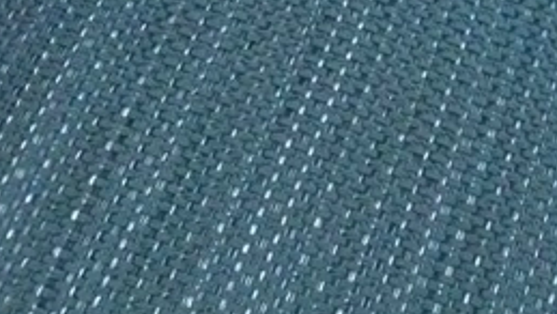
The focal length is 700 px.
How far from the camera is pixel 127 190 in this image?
0.191m

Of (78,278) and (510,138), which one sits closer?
(78,278)

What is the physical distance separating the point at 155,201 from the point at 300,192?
4.0 centimetres

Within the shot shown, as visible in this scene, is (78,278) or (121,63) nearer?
(78,278)

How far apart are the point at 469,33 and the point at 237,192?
88mm

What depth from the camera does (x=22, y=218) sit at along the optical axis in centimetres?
18.6

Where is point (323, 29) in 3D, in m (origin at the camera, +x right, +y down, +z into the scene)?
(0.014, -0.038, 0.216)

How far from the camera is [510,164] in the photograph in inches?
7.99

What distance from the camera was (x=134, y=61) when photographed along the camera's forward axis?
20.7cm

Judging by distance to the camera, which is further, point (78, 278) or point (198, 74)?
point (198, 74)

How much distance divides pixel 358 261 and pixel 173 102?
69 millimetres

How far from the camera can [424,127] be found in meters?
0.206

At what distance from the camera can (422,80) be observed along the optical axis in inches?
8.34

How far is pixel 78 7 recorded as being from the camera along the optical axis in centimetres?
21.3

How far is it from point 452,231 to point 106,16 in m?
0.119

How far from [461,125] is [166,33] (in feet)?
0.298

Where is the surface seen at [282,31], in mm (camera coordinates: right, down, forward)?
(1, -37, 215)

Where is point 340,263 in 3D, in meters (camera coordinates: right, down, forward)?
(0.017, 0.029, 0.188)

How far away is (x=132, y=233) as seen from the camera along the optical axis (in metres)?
0.187

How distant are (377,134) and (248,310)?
0.209 feet

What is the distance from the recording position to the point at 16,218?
0.610 feet
